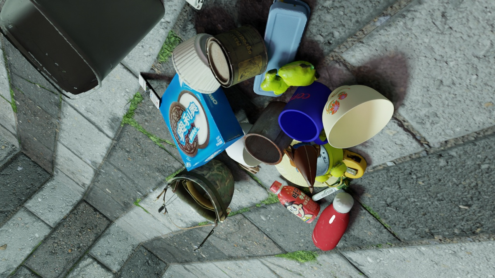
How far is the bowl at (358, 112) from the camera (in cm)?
60.5
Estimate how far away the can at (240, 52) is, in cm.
61.4
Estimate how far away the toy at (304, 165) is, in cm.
69.2
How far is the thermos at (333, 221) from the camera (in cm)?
90.2
